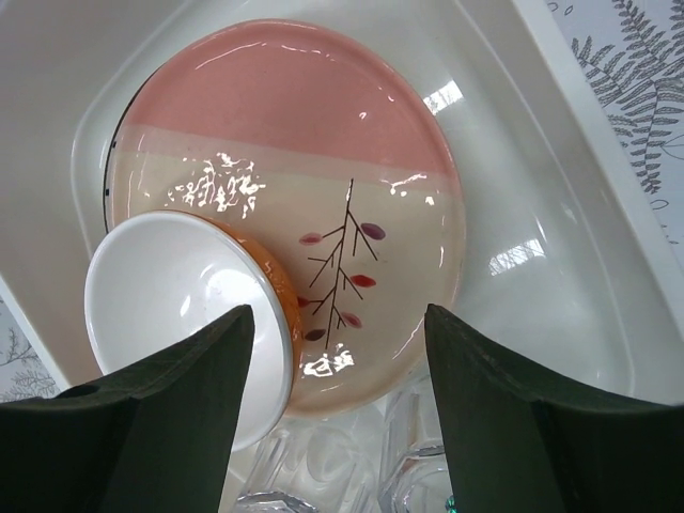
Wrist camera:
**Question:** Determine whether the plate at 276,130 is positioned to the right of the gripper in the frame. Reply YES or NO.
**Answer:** NO

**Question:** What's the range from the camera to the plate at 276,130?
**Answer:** 213 millimetres

